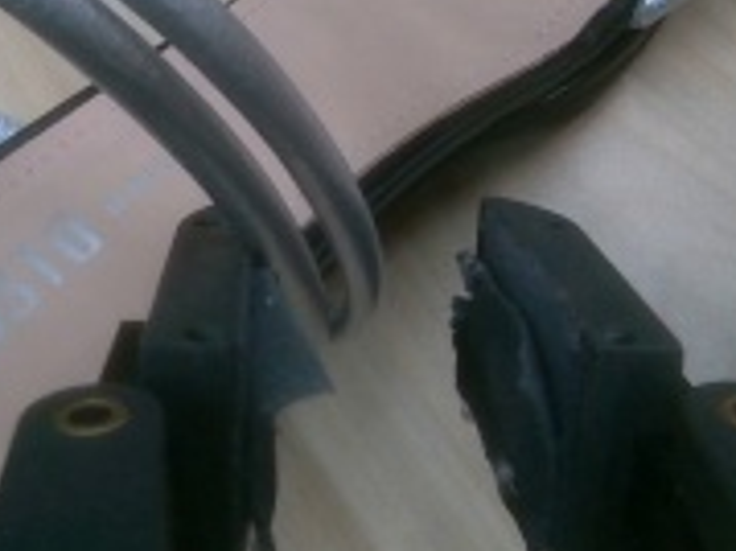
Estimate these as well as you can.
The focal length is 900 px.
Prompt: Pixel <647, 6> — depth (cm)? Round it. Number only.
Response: 16

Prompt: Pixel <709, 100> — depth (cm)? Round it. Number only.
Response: 16

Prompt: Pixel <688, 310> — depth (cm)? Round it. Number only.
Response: 15

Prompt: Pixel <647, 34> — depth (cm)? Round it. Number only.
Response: 16

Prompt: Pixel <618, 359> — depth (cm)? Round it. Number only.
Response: 8

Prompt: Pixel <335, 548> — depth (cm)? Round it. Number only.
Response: 14

